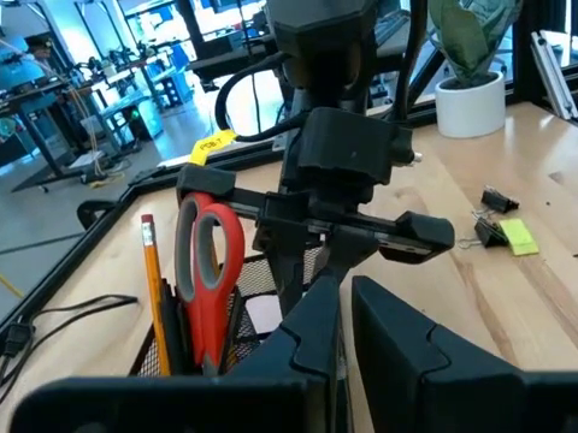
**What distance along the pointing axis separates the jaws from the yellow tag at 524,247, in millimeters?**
219 mm

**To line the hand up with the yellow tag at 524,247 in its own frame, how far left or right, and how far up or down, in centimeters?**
18.4 cm to the right; 8.4 cm down

